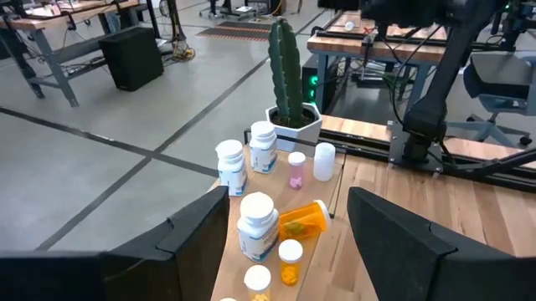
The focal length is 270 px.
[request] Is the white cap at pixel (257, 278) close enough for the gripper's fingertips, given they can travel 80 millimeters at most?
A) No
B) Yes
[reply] A
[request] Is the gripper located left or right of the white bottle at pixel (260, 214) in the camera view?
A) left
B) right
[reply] B
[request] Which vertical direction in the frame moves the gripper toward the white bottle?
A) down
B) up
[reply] A
